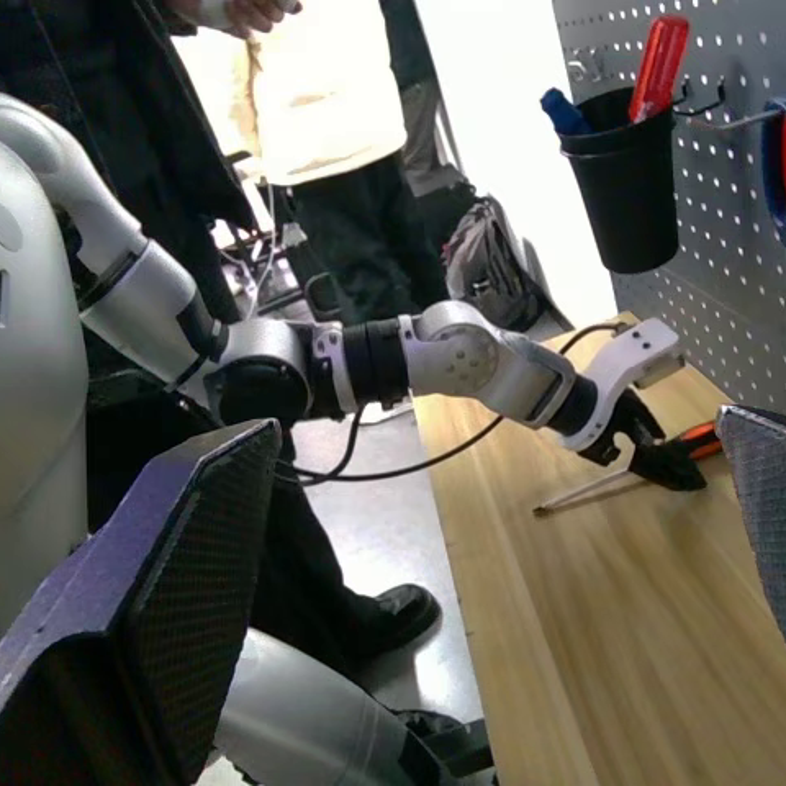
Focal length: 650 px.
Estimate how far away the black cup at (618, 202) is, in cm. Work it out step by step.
Real span ≈ 12.8 cm
Edge pixels: (614, 91), (622, 272)
Apparent span = √((622 - 614)² + (272 - 91)²) = 181 px
Distance from the camera = focal length × real span / apparent span = 650 × 12.8 / 181 = 46.0 cm
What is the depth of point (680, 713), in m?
0.362
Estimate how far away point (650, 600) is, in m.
0.434
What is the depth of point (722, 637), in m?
0.394
